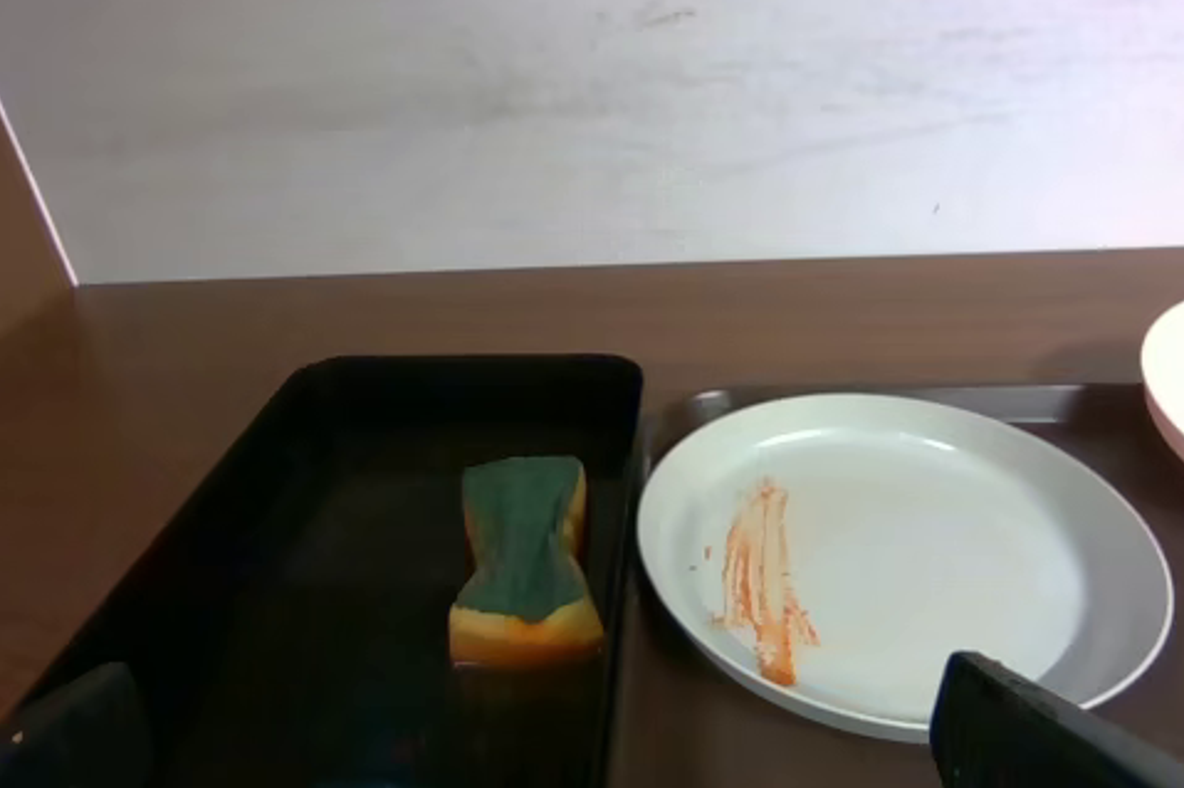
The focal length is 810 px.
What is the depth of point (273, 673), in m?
0.309
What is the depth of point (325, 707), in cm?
29.2
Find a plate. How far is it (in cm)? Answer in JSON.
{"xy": [876, 537], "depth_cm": 33.2}
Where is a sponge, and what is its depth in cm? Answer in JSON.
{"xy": [525, 616], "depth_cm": 28.3}
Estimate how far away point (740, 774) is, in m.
0.253
